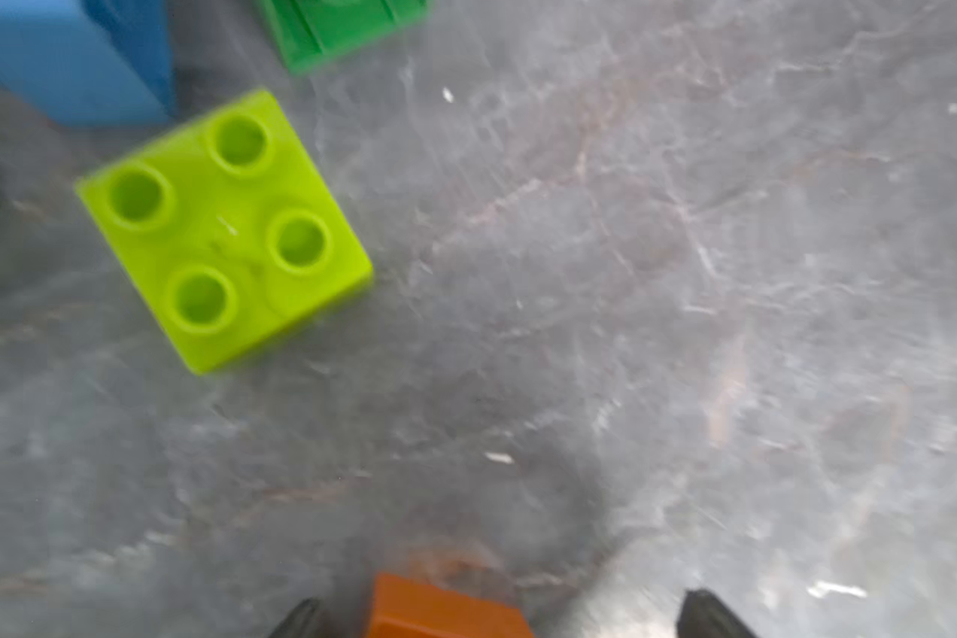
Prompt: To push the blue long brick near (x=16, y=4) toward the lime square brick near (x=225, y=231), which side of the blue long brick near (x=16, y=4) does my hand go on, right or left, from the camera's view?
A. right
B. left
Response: B. left

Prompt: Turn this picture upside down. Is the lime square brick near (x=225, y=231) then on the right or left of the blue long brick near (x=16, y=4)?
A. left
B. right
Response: A. left

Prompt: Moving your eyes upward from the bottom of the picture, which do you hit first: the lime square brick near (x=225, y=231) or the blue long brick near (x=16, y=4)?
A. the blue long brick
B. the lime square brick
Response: B. the lime square brick

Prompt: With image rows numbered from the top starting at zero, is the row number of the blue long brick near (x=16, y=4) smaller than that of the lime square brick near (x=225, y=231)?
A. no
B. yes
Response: B. yes

